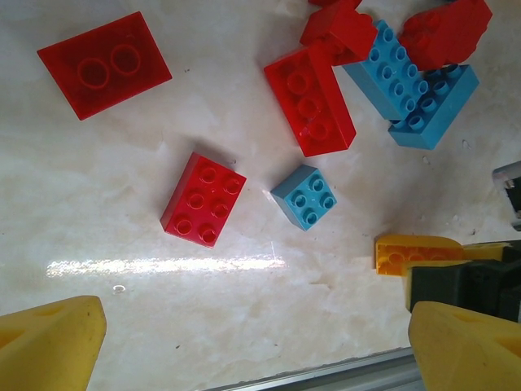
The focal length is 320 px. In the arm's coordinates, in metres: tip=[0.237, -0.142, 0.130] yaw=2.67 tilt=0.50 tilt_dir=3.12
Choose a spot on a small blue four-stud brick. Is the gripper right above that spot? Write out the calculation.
Small blue four-stud brick: pixel (303, 196)
Going straight down, the gripper lands at: (180, 220)
Error right in the image ≈ 0.080 m
Error up in the image ≈ 0.007 m
Image right, in the arm's axes = (cos(yaw), sin(yaw)) = (cos(2.67), sin(2.67)) = (-0.891, 0.454)
Image up, in the arm's axes = (-sin(yaw), cos(yaw)) = (-0.454, -0.891)
Move = error right × image right + error up × image up = 0.080 × (-0.891, 0.454) + 0.007 × (-0.454, -0.891) = (-0.074, 0.030) m
Target = tip + move = (0.237, -0.142) + (-0.074, 0.030) = (0.163, -0.112) m
Length of the move = √((-0.074)² + 0.030²) = 0.080 m
Lined up (within 0.02 m)? 0.080 ≥ 0.02, so no
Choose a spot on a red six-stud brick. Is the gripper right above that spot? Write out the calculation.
Red six-stud brick: pixel (204, 198)
Going straight down, the gripper lands at: (180, 220)
Error right in the image ≈ 0.014 m
Error up in the image ≈ 0.012 m
Image right, in the arm's axes = (cos(yaw), sin(yaw)) = (cos(2.67), sin(2.67)) = (-0.891, 0.454)
Image up, in the arm's axes = (-sin(yaw), cos(yaw)) = (-0.454, -0.891)
Move = error right × image right + error up × image up = 0.014 × (-0.891, 0.454) + 0.012 × (-0.454, -0.891) = (-0.018, -0.004) m
Target = tip + move = (0.237, -0.142) + (-0.018, -0.004) = (0.219, -0.146) m
Length of the move = √((-0.018)² + (-0.004)²) = 0.018 m
Lined up (within 0.02 m)? 0.018 < 0.02, so yes
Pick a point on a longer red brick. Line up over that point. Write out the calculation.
Longer red brick: pixel (309, 99)
Going straight down, the gripper lands at: (180, 220)
Error right in the image ≈ 0.078 m
Error up in the image ≈ 0.067 m
Image right, in the arm's axes = (cos(yaw), sin(yaw)) = (cos(2.67), sin(2.67)) = (-0.891, 0.454)
Image up, in the arm's axes = (-sin(yaw), cos(yaw)) = (-0.454, -0.891)
Move = error right × image right + error up × image up = 0.078 × (-0.891, 0.454) + 0.067 × (-0.454, -0.891) = (-0.100, -0.024) m
Target = tip + move = (0.237, -0.142) + (-0.100, -0.024) = (0.137, -0.166) m
Length of the move = √((-0.100)² + (-0.024)²) = 0.103 m
Already lined up (within 0.02 m)? 0.103 ≥ 0.02, so no
